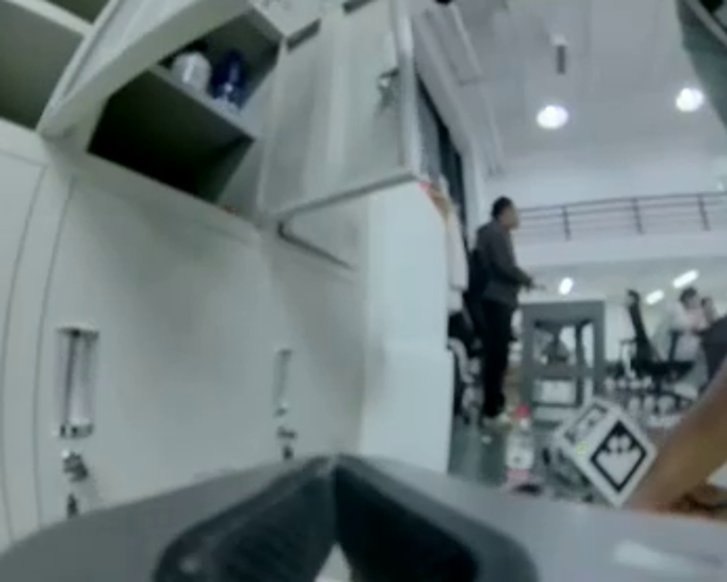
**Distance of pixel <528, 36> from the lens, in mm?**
3751 millimeters

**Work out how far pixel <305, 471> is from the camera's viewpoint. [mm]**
90 millimeters

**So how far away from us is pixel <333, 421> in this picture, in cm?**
57.5 centimeters

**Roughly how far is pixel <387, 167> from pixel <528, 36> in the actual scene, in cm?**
554.8 centimeters

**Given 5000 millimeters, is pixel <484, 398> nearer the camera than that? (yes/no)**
yes

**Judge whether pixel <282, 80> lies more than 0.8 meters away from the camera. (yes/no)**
no

